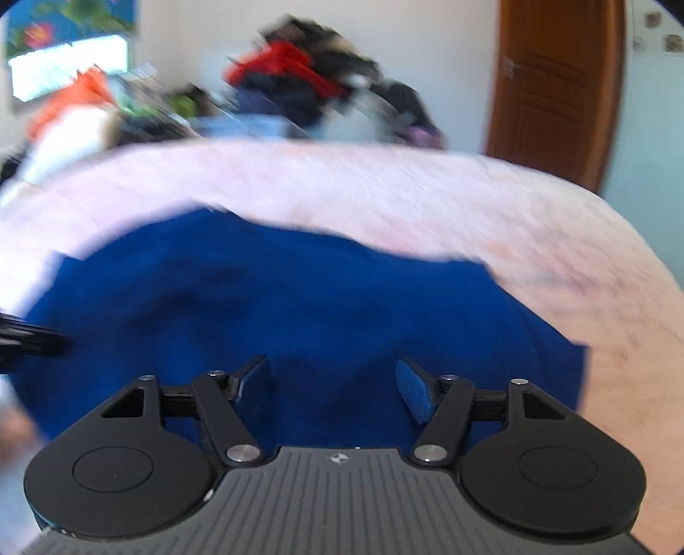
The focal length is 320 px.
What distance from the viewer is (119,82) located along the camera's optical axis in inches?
61.16

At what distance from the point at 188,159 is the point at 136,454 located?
617 millimetres

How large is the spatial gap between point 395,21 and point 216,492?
97.40 inches

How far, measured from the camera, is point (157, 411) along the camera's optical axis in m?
0.065

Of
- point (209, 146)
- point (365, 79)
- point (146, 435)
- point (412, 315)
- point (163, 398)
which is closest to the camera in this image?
point (146, 435)

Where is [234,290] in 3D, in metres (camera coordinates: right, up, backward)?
(-0.071, -0.004, -0.209)

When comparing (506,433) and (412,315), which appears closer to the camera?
(506,433)

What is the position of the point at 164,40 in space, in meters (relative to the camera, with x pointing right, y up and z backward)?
(-1.566, 2.199, -1.885)

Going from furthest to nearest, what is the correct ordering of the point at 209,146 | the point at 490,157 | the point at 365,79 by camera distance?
the point at 490,157 > the point at 365,79 > the point at 209,146

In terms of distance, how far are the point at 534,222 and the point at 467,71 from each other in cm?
205.1

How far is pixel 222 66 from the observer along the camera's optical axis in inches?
82.99

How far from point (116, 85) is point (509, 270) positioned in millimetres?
2714

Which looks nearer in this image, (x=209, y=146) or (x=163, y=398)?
(x=163, y=398)

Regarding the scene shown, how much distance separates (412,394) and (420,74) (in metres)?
2.343

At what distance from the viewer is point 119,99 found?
1.613 m

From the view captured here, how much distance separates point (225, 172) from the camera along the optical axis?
46.7cm

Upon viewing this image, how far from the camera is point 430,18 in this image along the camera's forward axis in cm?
153.6

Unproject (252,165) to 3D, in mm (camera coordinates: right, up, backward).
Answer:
(-145, 200, -493)

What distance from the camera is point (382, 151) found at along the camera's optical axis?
57.0 centimetres

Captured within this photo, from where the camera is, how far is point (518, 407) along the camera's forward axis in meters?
0.069

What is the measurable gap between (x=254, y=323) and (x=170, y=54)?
317.8cm

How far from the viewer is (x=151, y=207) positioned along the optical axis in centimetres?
36.7

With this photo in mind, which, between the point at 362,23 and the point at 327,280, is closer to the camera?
the point at 327,280
